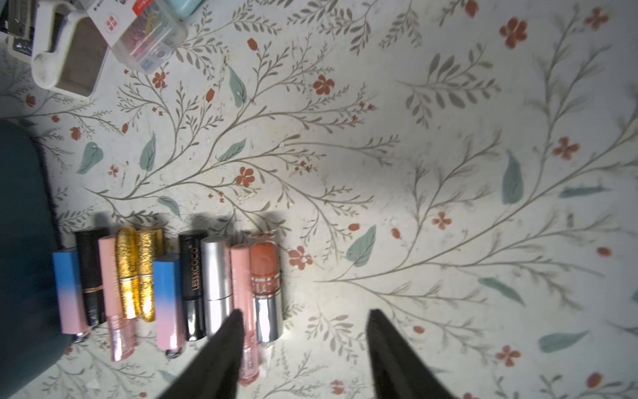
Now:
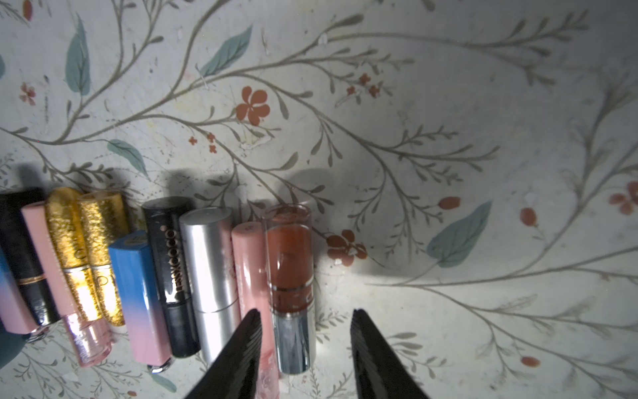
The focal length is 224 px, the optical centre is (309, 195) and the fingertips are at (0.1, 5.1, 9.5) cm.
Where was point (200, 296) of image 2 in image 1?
[209, 289]
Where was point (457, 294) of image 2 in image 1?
[368, 284]
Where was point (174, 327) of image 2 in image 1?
[189, 317]
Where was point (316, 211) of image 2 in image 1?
[281, 235]
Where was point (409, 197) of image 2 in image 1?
[332, 224]
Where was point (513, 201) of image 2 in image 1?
[386, 224]
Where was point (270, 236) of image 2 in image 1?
[253, 248]
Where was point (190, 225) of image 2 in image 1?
[208, 242]
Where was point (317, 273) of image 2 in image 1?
[283, 275]
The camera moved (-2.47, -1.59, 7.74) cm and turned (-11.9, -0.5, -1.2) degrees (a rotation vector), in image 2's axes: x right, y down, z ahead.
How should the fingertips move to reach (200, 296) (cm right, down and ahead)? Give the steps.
In image 1: (209, 289)
Lens distortion: small
Without the rotation = (209, 289) rotated by (11.9, 0.5, 1.2) degrees = (216, 236)
Shift in y = 236 − 296 = -60 px
Pixels from centre = 236 − 195 = 41 px
Depth = (focal length × move down − pixels from centre × move ahead) / shift = (224 × (-1.59) − 41 × 7.74) / (-60) = (-356.16 − 317.34) / (-60) = -673.5 / (-60) = 11.2 cm
Right of the camera ≈ -5.4 cm
Down from the camera ≈ 4.7 cm
Offset = (right, down, depth) − fingertips = (-5.4, 4.7, 11.2) − (0.1, 5.1, 9.5) = (-5.5, -0.4, 1.7) cm
Between the fingers? no
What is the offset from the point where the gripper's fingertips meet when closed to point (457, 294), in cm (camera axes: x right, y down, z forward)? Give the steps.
In image 1: (368, 284)
Lens distortion: small
Without the rotation = (368, 284) rotated by (11.9, 0.5, 1.2) degrees = (365, 235)
Shift in x = 365 − 457 = -92 px
Pixels from centre = 365 − 309 = 56 px
Depth = (focal length × move right − pixels from centre × move ahead) / shift = (224 × (-2.47) − 56 × 7.74) / (-92) = (-553.28 − 433.44) / (-92) = -986.72 / (-92) = 10.7 cm
Right of the camera ≈ 7.1 cm
Down from the camera ≈ 4.4 cm
Offset = (right, down, depth) − fingertips = (7.1, 4.4, 10.7) − (0.1, 5.1, 9.5) = (7.0, -0.7, 1.2) cm
Between the fingers? no
